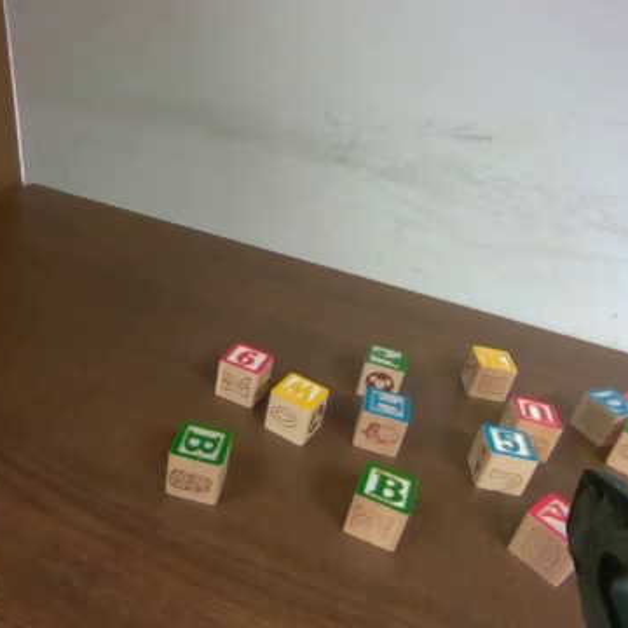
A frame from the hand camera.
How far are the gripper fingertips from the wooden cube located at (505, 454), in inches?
Approximately 11.9 in.
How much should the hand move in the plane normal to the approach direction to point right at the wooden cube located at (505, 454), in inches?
Right by 6.1 in and down by 6.3 in.
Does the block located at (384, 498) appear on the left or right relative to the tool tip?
Right.
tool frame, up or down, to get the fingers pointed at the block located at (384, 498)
Down.
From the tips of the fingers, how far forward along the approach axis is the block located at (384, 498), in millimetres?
Approximately 157 mm.
